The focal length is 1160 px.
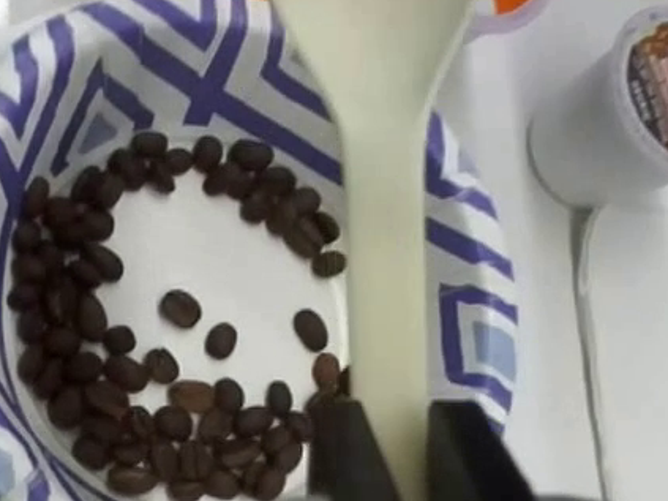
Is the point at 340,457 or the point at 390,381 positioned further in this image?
the point at 390,381

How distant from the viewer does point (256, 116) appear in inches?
11.92

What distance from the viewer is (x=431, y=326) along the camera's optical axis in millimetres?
301

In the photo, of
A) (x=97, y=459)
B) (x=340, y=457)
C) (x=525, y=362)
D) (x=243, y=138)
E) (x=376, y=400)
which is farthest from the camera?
(x=525, y=362)

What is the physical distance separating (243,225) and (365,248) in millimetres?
131

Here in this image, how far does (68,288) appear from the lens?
27.6cm

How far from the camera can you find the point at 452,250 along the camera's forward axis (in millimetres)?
299

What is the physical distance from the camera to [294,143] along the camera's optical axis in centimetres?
31.0

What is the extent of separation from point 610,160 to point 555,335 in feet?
0.172

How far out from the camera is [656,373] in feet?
1.175

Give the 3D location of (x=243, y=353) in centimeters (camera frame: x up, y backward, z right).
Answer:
(-2.7, -29.8, -2.4)

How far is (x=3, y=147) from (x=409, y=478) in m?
0.130

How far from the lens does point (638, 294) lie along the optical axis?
1.191ft

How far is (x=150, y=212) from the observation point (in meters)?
0.297

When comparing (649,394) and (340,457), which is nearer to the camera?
(340,457)

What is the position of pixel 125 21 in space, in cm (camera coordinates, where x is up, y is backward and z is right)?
(5.2, -26.6, -4.8)

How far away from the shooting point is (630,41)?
327 millimetres

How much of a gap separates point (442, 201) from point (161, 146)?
73 mm

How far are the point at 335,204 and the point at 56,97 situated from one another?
0.285ft

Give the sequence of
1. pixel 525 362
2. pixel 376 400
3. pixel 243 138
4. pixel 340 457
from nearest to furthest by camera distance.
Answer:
pixel 340 457 → pixel 376 400 → pixel 243 138 → pixel 525 362

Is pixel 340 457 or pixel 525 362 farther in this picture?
pixel 525 362

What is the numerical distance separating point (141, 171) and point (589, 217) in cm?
14.3

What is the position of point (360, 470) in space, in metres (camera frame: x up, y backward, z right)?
(-0.028, -0.145, 0.003)
